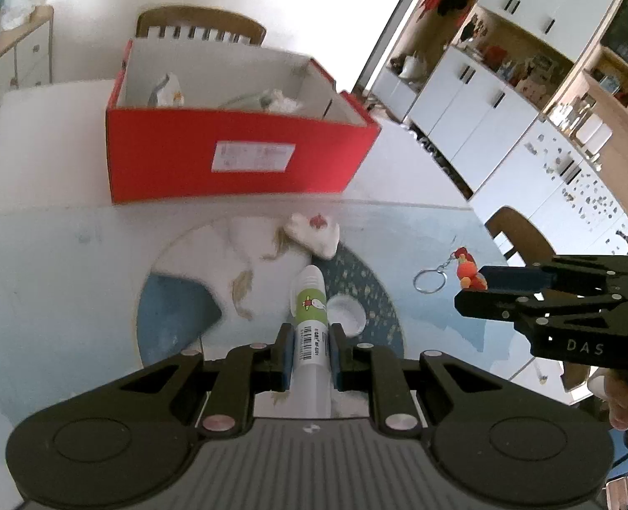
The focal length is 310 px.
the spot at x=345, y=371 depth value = 10 cm
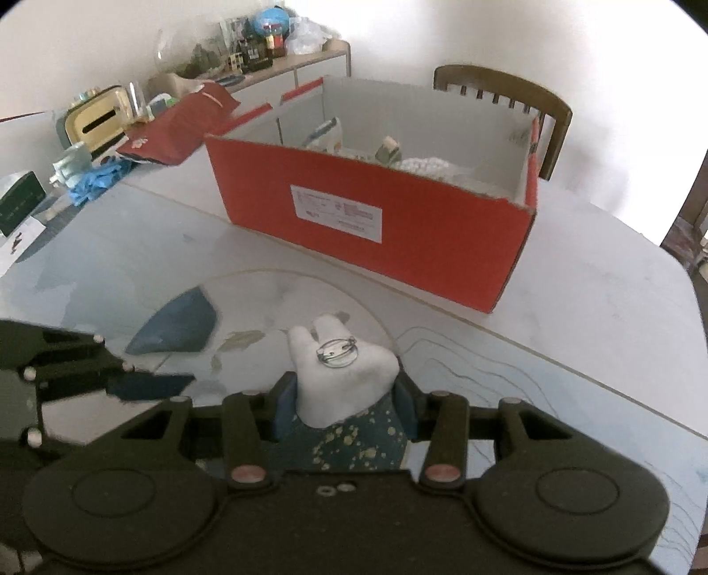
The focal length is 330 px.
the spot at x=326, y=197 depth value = 24 cm
